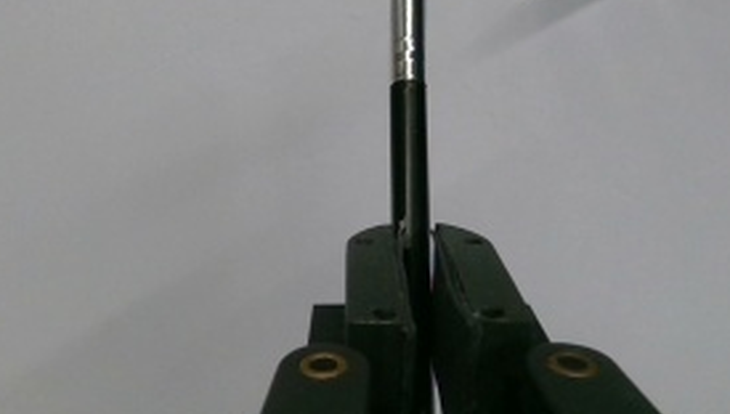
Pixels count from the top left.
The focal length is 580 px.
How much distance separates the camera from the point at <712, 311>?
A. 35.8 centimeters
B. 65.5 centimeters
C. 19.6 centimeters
C. 19.6 centimeters
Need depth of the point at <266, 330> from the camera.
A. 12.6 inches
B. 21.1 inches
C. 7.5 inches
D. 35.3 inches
C. 7.5 inches
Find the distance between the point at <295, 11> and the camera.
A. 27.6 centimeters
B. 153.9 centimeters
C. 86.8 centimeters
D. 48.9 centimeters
A. 27.6 centimeters
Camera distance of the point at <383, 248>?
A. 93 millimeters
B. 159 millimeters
A. 93 millimeters
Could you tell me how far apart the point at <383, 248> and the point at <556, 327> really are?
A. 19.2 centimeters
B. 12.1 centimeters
B. 12.1 centimeters
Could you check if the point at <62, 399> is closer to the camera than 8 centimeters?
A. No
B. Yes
A. No
